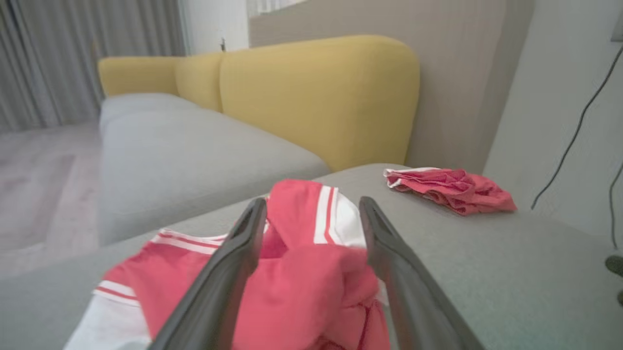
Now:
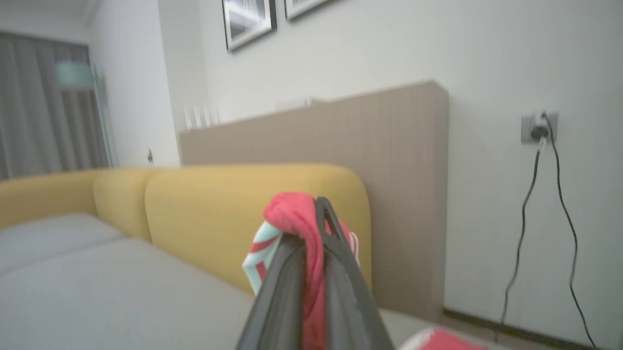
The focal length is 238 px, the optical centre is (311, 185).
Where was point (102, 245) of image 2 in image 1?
[186, 109]
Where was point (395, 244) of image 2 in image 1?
[435, 129]
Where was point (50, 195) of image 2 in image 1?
[142, 74]
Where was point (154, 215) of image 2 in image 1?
[225, 90]
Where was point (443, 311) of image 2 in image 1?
hidden
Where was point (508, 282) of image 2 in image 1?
[543, 192]
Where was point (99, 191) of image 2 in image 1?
[180, 75]
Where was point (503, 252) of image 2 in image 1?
[548, 161]
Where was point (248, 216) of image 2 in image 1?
[305, 76]
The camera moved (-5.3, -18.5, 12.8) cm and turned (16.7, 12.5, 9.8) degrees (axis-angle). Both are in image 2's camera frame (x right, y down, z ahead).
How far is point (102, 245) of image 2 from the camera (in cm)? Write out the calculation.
Same point in image 1: (186, 109)
Lens distortion: too large to triangulate
Depth ≈ 105.2 cm
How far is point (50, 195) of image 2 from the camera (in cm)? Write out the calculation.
Same point in image 1: (142, 74)
Lens distortion: too large to triangulate
Depth ≈ 174.1 cm
